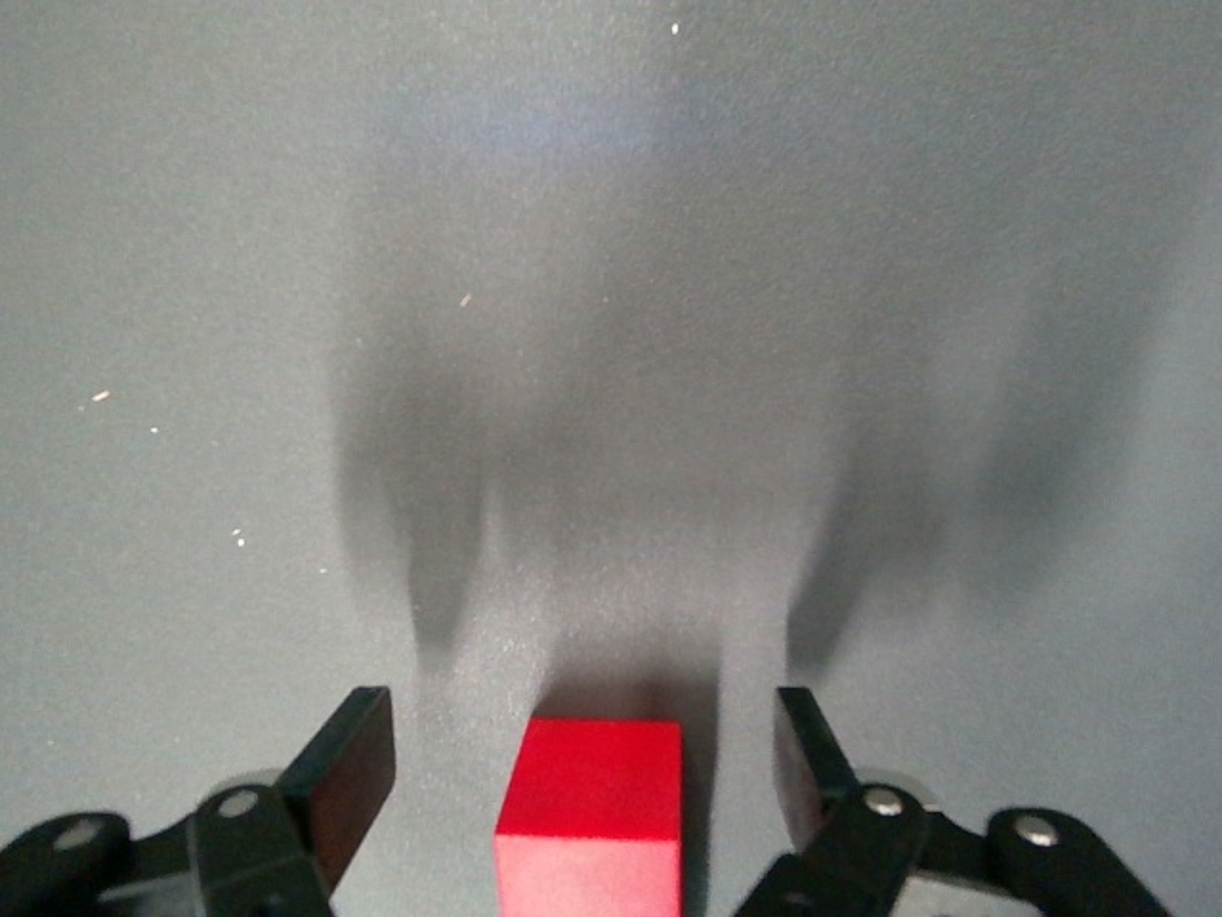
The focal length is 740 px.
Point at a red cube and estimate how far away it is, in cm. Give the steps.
Position in the image: (590, 822)
Edge pixels: (499, 817), (682, 817)
Apparent size = 682 - 499 = 183 px
True size ≈ 3.4 cm
Distance from the camera = focal length × true size / apparent size = 740 × 3.4 / 183 = 13.7 cm
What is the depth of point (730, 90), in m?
0.130
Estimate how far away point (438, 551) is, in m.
0.157
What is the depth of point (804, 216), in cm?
13.5
